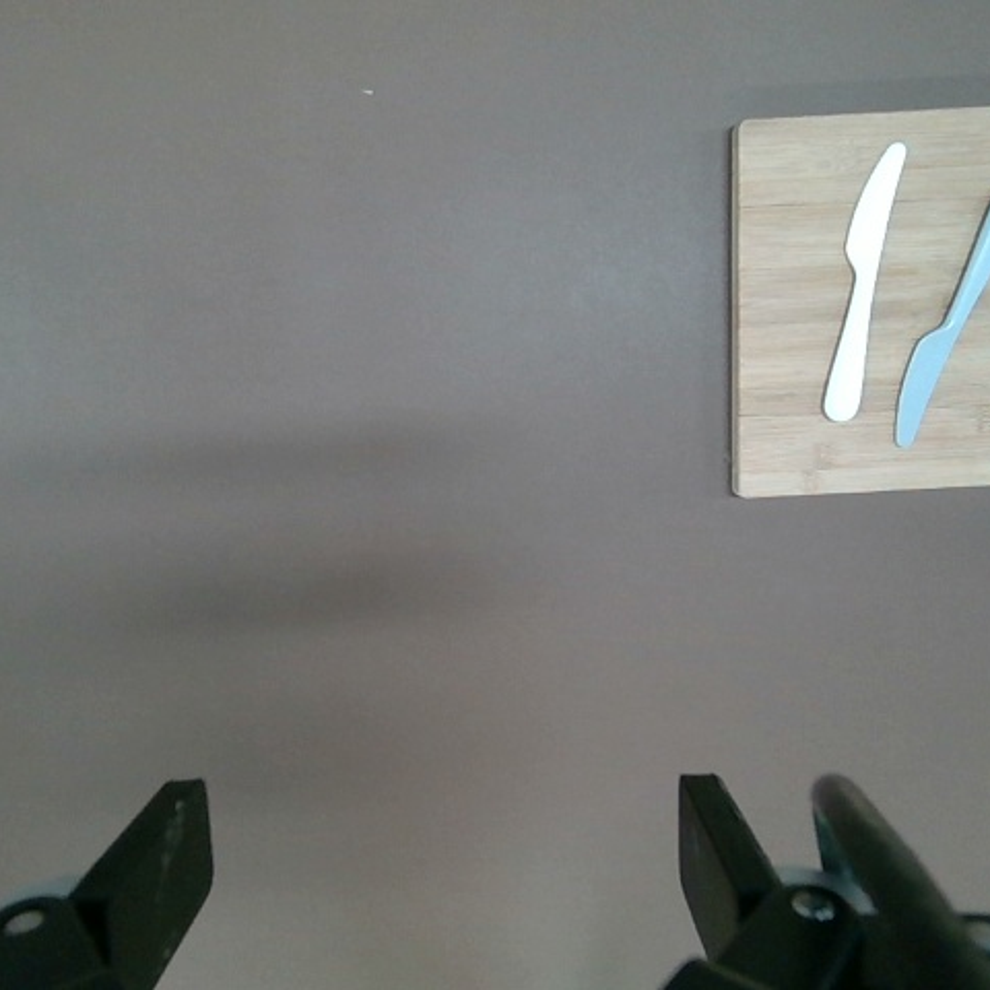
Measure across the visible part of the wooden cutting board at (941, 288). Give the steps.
Actual size ≈ 23.6 cm
Endpoints: (933, 112), (952, 485)
Size in the image = √((952 - 933)² + (485 - 112)²) = 373 px
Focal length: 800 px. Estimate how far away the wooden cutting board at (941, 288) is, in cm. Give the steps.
Distance from the camera = focal length × actual size / size in the image = 800 × 23.6 / 373 = 50.6 cm
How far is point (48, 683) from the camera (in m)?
0.565
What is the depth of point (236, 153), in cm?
49.9
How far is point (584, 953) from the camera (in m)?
0.611
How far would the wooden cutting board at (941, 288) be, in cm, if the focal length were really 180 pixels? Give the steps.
Distance from the camera = focal length × actual size / size in the image = 180 × 23.6 / 373 = 11.4 cm
